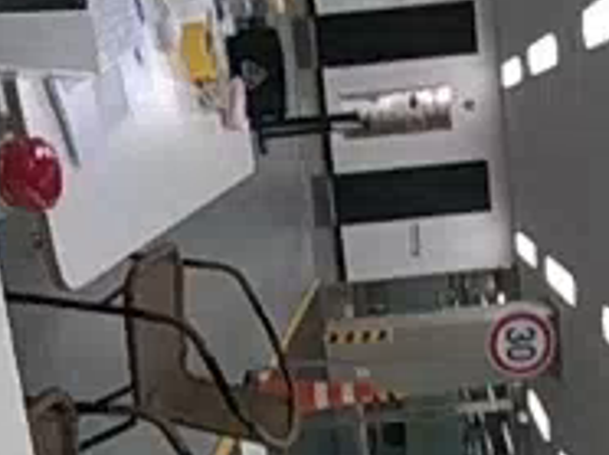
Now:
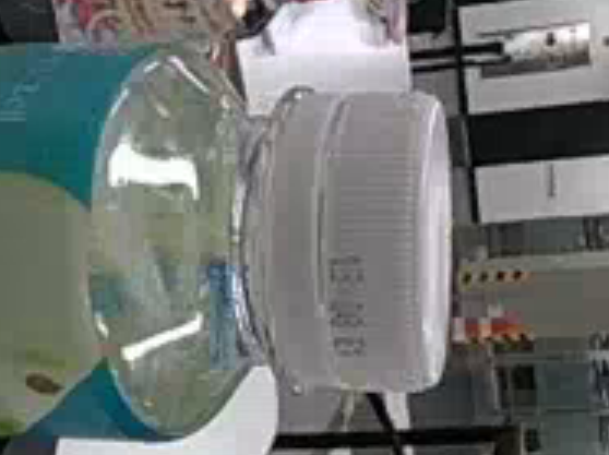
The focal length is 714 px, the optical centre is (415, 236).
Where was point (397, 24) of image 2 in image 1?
[234, 111]
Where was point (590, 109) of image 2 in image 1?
[452, 170]
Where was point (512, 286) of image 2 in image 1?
[376, 347]
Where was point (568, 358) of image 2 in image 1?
[437, 413]
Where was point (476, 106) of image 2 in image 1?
[342, 166]
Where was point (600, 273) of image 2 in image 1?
[461, 332]
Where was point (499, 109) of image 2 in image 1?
[364, 169]
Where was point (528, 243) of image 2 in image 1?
[393, 302]
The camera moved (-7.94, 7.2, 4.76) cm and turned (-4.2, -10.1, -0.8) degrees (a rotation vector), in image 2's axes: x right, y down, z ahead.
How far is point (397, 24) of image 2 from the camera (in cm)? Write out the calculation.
In image 1: (234, 111)
Lens distortion: small
Corrected for the turn = (234, 111) rotated by (4.2, 10.1, 0.8) degrees = (364, 59)
Disparity in y = 59 - 24 = 35 px
Pixels from centre = 59 - 236 = -177 px
Depth = (focal length * move down - pixels from centre * move ahead) / disparity = (714 * 7.2 - (-177) * 4.76) / 35 = (5140.8 - (-842.52)) / 35 = 5983.32 / 35 = 171.0 cm
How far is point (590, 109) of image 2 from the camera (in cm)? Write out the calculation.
In image 1: (452, 170)
Lens distortion: small
Corrected for the turn = (452, 170) rotated by (4.2, 10.1, 0.8) degrees = (583, 116)
Disparity in x = 583 - 590 = -7 px, too small to triangulate
Depth: about 853.8 cm
